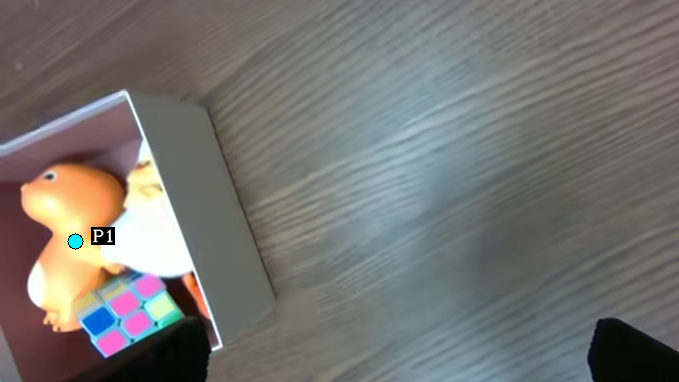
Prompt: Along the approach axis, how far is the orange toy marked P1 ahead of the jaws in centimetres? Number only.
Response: 20.8

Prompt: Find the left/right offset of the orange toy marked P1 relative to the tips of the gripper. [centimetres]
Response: 26.3 to the left

